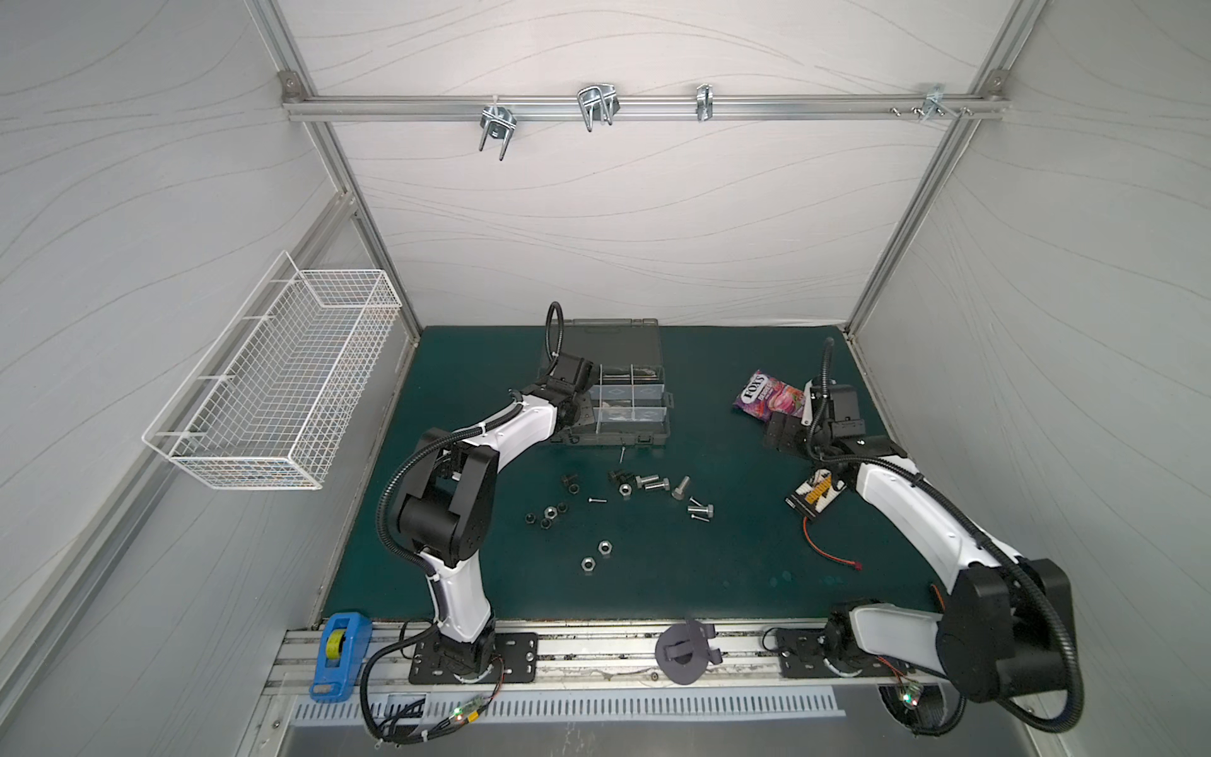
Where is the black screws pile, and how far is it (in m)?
(619, 474), 0.956 m
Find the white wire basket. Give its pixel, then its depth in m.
(275, 399), 0.703 m
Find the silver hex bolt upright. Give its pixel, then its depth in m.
(677, 493), 0.927 m
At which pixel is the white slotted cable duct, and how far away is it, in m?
(321, 711), 0.706 m
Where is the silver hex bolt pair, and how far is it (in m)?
(696, 509), 0.918 m
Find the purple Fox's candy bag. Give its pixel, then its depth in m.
(764, 395), 1.068 m
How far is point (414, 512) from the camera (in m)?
0.506
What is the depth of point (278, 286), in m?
0.751
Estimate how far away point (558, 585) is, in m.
0.841
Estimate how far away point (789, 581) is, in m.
0.834
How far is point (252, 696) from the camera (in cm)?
71.8
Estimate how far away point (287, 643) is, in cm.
77.4
